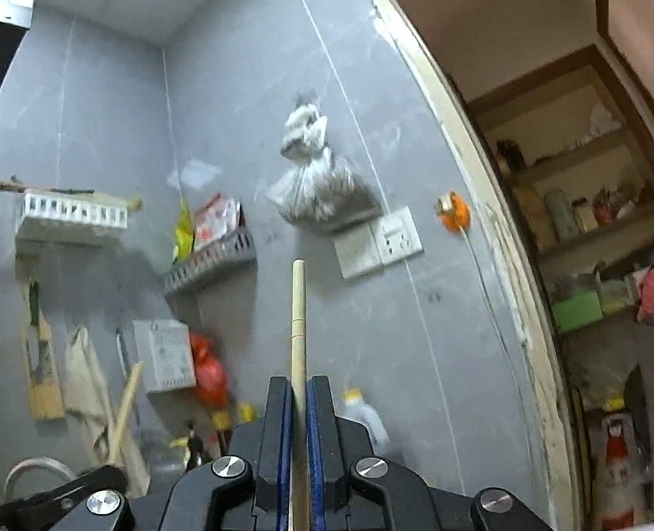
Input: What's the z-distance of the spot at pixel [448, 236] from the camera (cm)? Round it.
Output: approx. 69 centimeters
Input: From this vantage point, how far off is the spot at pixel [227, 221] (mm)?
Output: approx. 910 millimeters
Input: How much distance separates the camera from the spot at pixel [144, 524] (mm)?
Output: approx. 60 millimeters
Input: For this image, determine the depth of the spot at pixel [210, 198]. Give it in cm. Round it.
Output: approx. 105 centimeters
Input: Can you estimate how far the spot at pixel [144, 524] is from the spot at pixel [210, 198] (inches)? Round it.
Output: approx. 42 inches
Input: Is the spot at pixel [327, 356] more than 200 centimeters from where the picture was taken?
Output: nope
